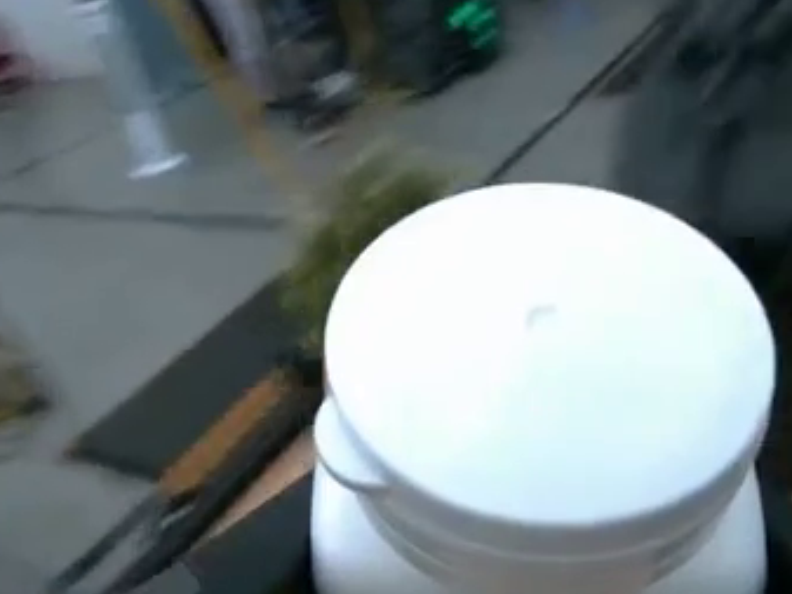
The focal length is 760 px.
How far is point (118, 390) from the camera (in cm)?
243.4
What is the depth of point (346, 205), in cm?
56.4
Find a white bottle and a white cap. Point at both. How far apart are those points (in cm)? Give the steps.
White bottle: at (539, 555), depth ≈ 6.2 cm
White cap: at (551, 334), depth ≈ 6.6 cm
Gap across the image ≈ 1.8 cm
Depth gap = 6.6 − 6.2 = 0.4 cm
Total distance = √(gap across the image² + depth gap²) = √(1.8² + 0.4²) = 1.8 cm
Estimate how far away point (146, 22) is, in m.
4.698
